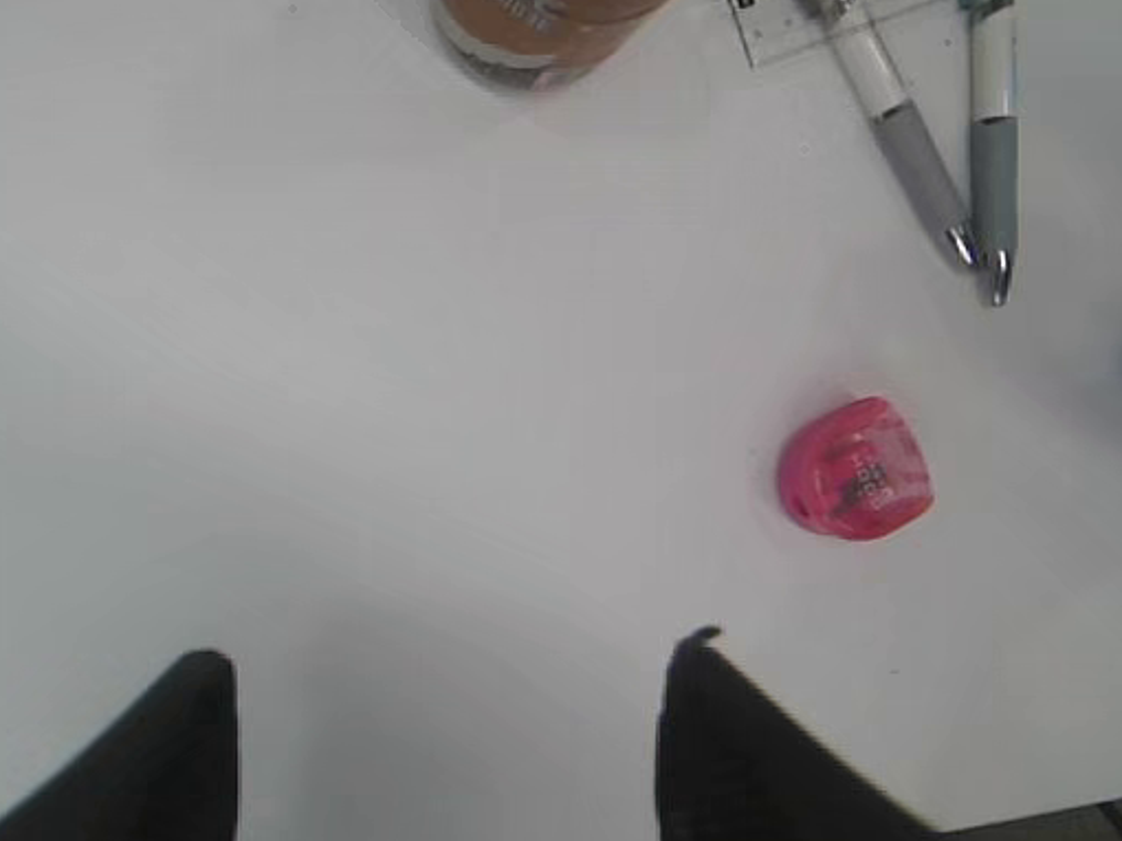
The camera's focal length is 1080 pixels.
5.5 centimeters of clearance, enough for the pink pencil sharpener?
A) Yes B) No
A) Yes
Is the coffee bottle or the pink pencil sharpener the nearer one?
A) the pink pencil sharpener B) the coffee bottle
B) the coffee bottle
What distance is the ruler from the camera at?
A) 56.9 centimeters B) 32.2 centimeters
B) 32.2 centimeters
